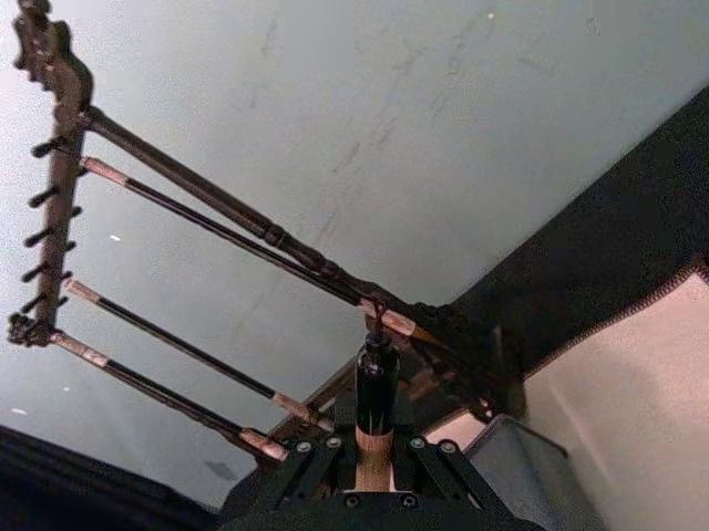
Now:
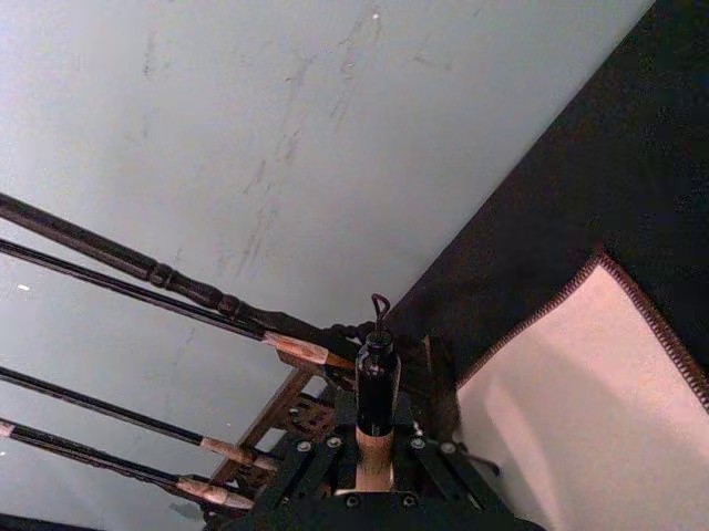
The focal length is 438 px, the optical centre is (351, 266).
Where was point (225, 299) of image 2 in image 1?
[327, 264]
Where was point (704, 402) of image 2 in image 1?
out of view
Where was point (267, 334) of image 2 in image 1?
[362, 301]
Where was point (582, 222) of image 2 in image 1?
[676, 233]
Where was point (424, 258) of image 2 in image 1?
[495, 254]
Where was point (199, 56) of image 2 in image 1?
[316, 39]
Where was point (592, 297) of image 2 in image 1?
[682, 304]
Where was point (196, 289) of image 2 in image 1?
[305, 252]
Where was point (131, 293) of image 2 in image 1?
[248, 248]
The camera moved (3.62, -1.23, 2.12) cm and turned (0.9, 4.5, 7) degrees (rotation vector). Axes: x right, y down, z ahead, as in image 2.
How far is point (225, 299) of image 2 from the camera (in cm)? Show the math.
Match in image 1: (327, 264)
Lens distortion: small
With the camera's turn undone = (327, 264) rotated by (-0.9, -4.5, -7) degrees = (293, 276)
Disparity in x = 293 − 225 = 68 px
Pixels from centre = 293 − 351 = -58 px
Depth = (focal length × move right − pixels from centre × move ahead) ÷ disparity = (438 × 3.62 − (-58) × 2.12) ÷ 68 = (1585.56 − (-122.96)) ÷ 68 = 1708.52 ÷ 68 = 25.1 cm
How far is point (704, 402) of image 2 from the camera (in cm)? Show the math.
Match in image 1: out of view, so can't triangulate
Depth by eye ≈ 15.9 cm
